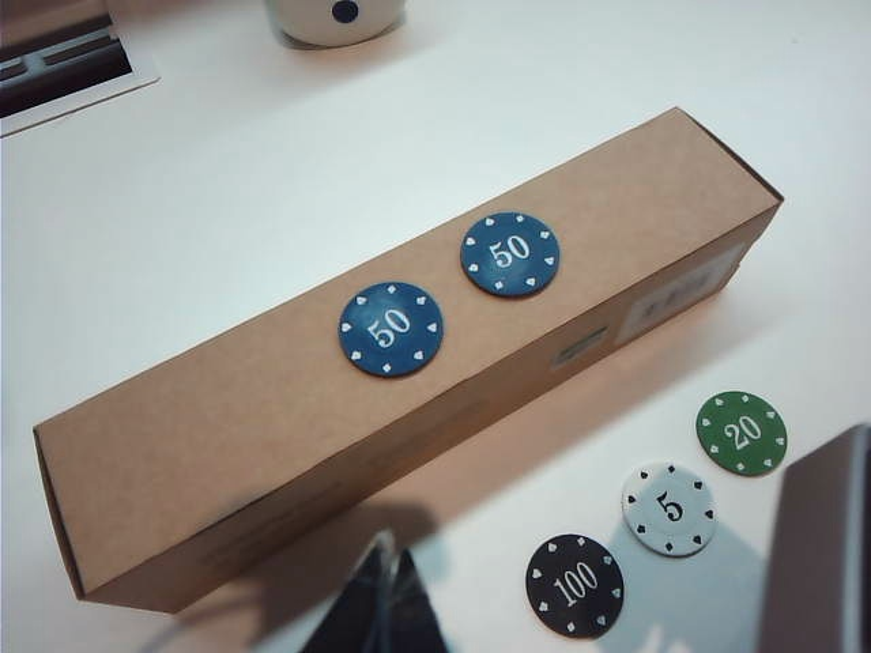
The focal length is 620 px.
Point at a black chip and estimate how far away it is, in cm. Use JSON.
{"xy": [576, 588], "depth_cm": 25.0}
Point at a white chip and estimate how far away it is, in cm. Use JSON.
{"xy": [670, 516], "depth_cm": 26.1}
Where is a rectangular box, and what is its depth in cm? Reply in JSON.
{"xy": [200, 463], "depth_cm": 20.8}
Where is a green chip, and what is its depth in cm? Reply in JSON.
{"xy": [742, 431], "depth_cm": 27.7}
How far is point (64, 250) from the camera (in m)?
0.326
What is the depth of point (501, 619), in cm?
24.6
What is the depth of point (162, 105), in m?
0.372
